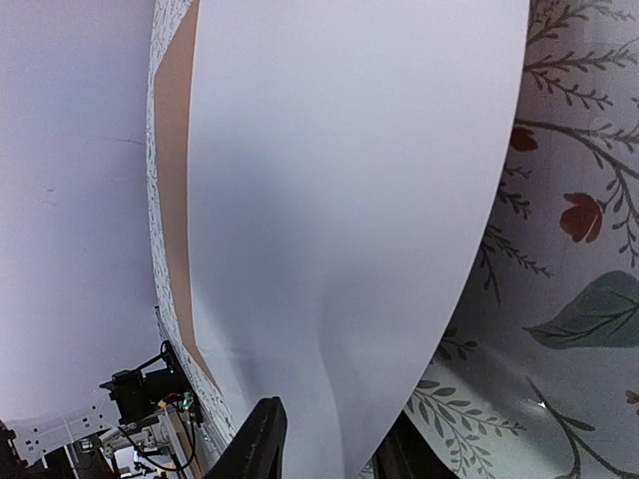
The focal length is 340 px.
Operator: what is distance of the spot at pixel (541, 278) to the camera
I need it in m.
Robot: about 0.074 meters
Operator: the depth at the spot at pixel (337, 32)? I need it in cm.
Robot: about 11.6 centimeters
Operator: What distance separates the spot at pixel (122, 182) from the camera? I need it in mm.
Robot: about 596 millimeters
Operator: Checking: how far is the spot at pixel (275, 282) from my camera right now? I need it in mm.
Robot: about 177 millimeters
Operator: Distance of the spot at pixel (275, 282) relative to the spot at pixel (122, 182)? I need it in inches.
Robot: about 22.7 inches
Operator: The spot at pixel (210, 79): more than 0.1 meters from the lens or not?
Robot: yes
